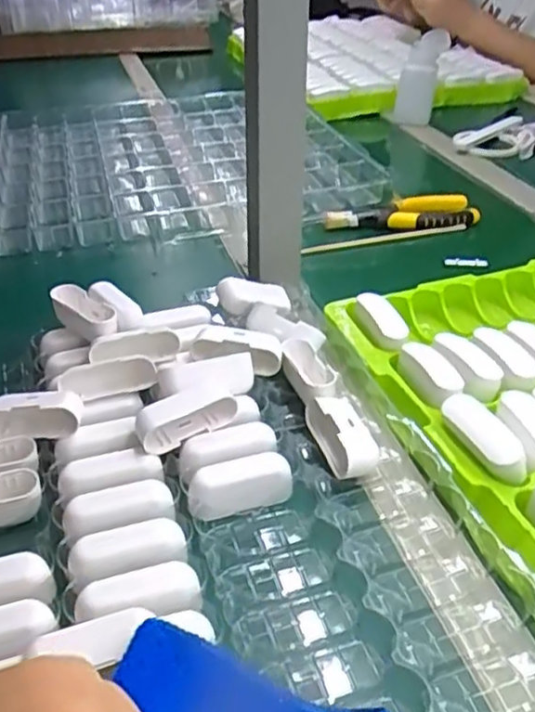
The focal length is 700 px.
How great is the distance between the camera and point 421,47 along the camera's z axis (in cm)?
98.5

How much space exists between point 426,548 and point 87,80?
1.418 meters

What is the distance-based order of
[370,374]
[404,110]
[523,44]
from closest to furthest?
[370,374] < [404,110] < [523,44]

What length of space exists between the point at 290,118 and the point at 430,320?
212 millimetres

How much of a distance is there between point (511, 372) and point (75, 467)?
0.981ft

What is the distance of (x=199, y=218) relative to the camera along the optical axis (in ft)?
2.490

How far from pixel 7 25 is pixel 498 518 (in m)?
1.411

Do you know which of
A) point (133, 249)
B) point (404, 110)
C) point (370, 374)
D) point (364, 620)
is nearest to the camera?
point (364, 620)

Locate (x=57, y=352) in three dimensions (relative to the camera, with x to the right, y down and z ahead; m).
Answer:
(-0.161, -0.003, 0.529)

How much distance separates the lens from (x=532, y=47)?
1.200 m

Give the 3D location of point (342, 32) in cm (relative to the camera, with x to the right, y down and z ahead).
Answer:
(15.2, -66.0, 144.0)

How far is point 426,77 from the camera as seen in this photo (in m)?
0.992

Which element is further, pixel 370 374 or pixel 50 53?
pixel 50 53

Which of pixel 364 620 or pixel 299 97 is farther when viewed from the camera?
pixel 299 97

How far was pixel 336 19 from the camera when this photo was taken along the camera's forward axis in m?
1.521

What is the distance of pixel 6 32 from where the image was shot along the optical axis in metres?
1.420

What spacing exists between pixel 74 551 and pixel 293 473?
0.452ft

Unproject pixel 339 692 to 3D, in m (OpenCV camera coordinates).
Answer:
(0.034, 0.161, 0.336)

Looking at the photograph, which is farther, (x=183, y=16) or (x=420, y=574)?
(x=183, y=16)

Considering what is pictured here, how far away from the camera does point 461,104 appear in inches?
44.18

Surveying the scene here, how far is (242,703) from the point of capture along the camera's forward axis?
0.283m

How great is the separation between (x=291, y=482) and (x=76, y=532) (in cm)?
12.9

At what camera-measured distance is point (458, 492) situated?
40.8cm
